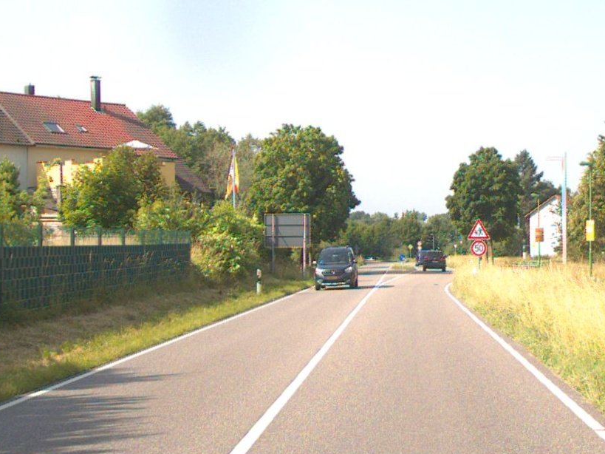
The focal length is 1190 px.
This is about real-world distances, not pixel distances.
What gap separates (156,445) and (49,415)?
9.40 feet

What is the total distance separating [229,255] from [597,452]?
3723 cm

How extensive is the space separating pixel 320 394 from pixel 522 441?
3661 millimetres

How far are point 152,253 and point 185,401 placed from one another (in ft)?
77.1

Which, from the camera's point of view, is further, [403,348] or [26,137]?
[26,137]

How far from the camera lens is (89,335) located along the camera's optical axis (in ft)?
75.6

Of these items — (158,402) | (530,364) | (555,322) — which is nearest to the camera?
(158,402)

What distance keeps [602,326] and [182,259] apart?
1088 inches

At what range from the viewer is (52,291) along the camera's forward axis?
25773 mm

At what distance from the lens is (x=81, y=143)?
263ft

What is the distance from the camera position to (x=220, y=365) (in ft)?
55.9

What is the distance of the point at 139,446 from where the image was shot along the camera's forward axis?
984 centimetres

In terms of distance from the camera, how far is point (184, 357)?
1894 centimetres

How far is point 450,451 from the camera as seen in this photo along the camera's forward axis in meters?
9.25

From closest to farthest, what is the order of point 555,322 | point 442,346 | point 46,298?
point 555,322 → point 442,346 → point 46,298

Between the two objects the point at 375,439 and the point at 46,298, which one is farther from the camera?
the point at 46,298

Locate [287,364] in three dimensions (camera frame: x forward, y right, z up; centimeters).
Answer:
(1672, -20, -183)

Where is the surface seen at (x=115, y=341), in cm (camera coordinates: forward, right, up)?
(2070, -316, -187)

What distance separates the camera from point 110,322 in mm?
26313

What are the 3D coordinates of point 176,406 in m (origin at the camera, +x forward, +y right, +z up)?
(12.54, -1.30, -1.78)

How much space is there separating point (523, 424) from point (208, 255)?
3555 centimetres

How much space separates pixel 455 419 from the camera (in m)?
11.1

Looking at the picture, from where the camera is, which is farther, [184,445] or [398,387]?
[398,387]
